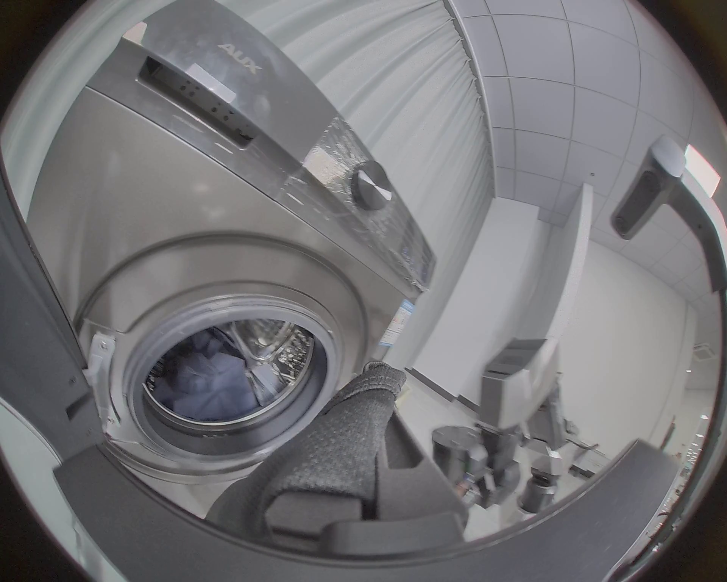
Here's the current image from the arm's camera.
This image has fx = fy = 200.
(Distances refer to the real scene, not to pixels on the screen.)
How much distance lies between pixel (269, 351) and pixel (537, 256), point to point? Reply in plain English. About 10.3 feet apart.
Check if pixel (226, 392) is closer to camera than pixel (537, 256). Yep
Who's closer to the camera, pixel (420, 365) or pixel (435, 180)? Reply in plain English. Pixel (435, 180).
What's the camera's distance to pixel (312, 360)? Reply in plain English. It's about 1.2 feet away.
